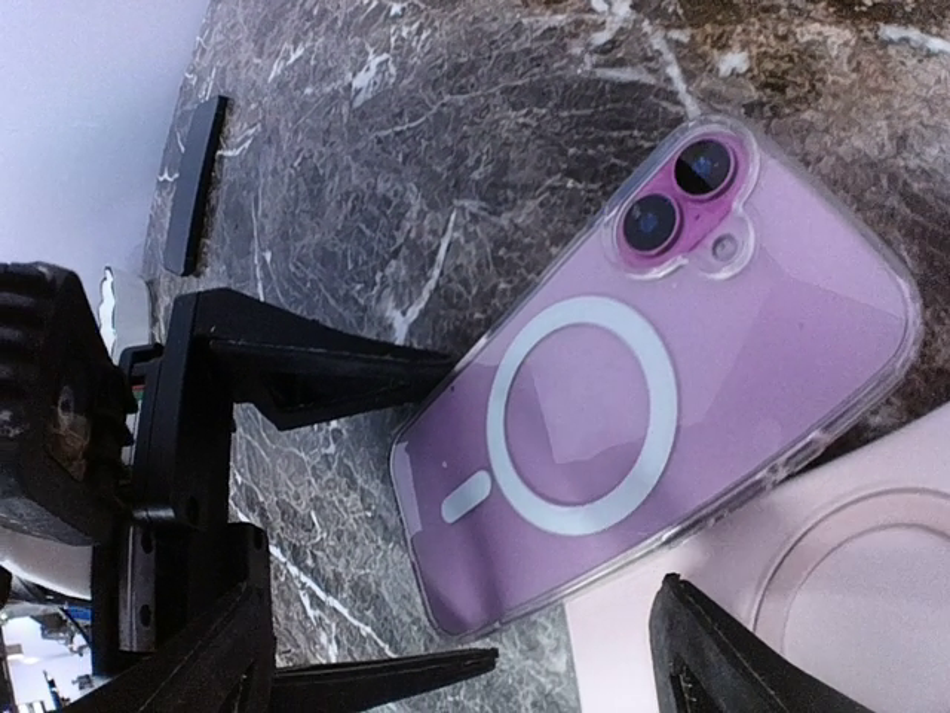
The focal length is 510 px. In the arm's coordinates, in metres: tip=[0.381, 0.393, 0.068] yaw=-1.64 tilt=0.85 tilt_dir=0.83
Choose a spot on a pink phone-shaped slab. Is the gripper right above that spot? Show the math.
Pink phone-shaped slab: at (833, 565)
Going straight down, the gripper lands at: (544, 573)
Offset right in the image ≈ 0.066 m
Offset up in the image ≈ 0.014 m
Image right, in the arm's axes = (cos(yaw), sin(yaw)) = (cos(-1.64), sin(-1.64)) = (-0.069, -0.998)
Image up, in the arm's axes = (-sin(yaw), cos(yaw)) = (0.998, -0.069)
Move = offset right × image right + offset up × image up = 0.066 × (-0.069, -0.998) + 0.014 × (0.998, -0.069) = (0.009, -0.067) m
Goal = tip + move = (0.381, 0.393) + (0.009, -0.067) = (0.390, 0.326) m
Length of the move = √(0.009² + (-0.067)²) = 0.068 m
Lined up (within 0.02 m)? 0.068 ≥ 0.02, so no
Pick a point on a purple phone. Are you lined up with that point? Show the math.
Purple phone: at (723, 320)
Going straight down, the gripper lands at: (544, 573)
Offset right in the image ≈ 0.041 m
Offset up in the image ≈ 0.059 m
Image right, in the arm's axes = (cos(yaw), sin(yaw)) = (cos(-1.64), sin(-1.64)) = (-0.069, -0.998)
Image up, in the arm's axes = (-sin(yaw), cos(yaw)) = (0.998, -0.069)
Move = offset right × image right + offset up × image up = 0.041 × (-0.069, -0.998) + 0.059 × (0.998, -0.069) = (0.056, -0.045) m
Goal = tip + move = (0.381, 0.393) + (0.056, -0.045) = (0.437, 0.348) m
Length of the move = √(0.056² + (-0.045)²) = 0.072 m
Lined up (within 0.02 m)? 0.072 ≥ 0.02, so no
